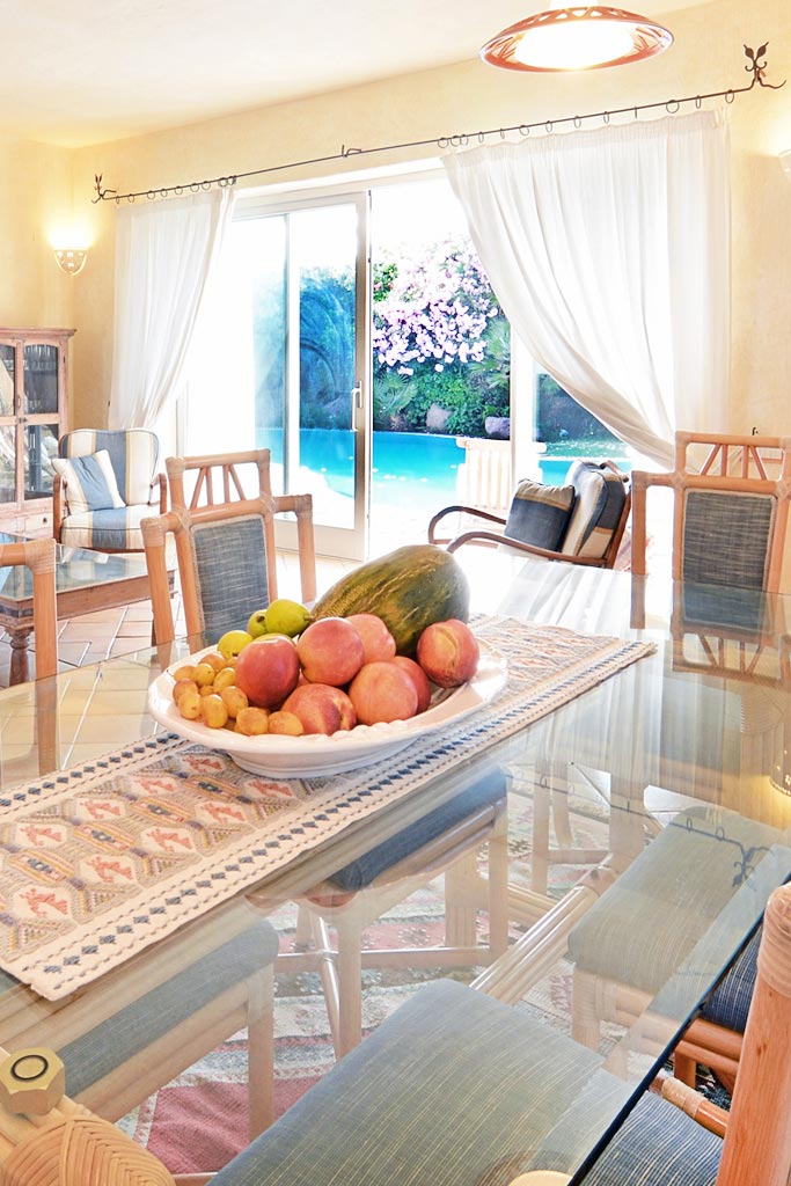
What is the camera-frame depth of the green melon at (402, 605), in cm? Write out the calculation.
Opposite edges: (312, 620), (428, 544)
Physical span across the view ≈ 18.8 cm
Apparent span = √((428 - 312)² + (620 - 544)²) = 139 px
Focal length ≈ 1030 px
Distance from the camera = focal length × physical span / apparent span = 1030 × 18.8 / 139 = 139.3 cm
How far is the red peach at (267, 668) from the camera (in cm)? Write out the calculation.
Opposite edges: (268, 637), (269, 710)
Physical span across the view ≈ 8.4 cm
Apparent span = √((269 - 268)² + (710 - 637)²) = 73 px
Distance from the camera = focal length × physical span / apparent span = 1030 × 8.4 / 73 = 118.5 cm
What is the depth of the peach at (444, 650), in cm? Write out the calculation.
Opposite edges: (449, 620), (449, 689)
Physical span across the view ≈ 8.9 cm
Apparent span = 689 - 620 = 69 px
Distance from the camera = focal length × physical span / apparent span = 1030 × 8.9 / 69 = 132.9 cm
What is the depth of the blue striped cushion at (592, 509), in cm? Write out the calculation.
Opposite edges: (591, 460), (587, 559)
Physical span across the view ≈ 36.0 cm
Apparent span = √((591 - 587)² + (559 - 460)²) = 99 px
Distance from the camera = focal length × physical span / apparent span = 1030 × 36.0 / 99 = 374.5 cm
